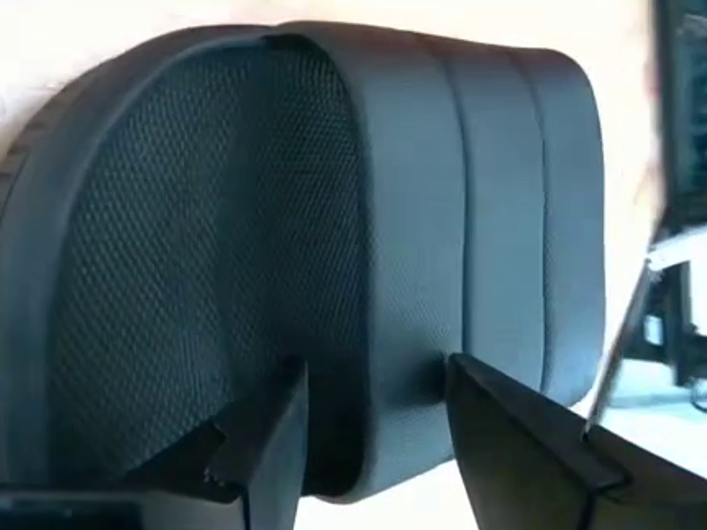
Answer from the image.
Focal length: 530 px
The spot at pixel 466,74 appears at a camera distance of 0.110 m.
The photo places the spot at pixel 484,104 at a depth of 0.111 m.
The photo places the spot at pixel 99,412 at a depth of 0.081 m.
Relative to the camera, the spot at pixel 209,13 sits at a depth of 0.131 m.
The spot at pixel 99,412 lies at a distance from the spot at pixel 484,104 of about 0.093 m.
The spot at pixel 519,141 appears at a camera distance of 0.118 m.
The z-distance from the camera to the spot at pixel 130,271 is 0.084 m.
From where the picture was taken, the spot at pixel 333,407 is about 0.099 m away.
